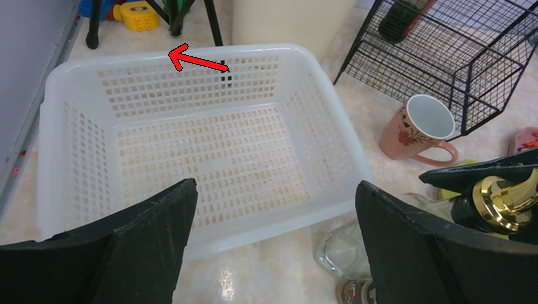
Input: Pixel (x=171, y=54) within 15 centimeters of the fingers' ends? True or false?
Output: False
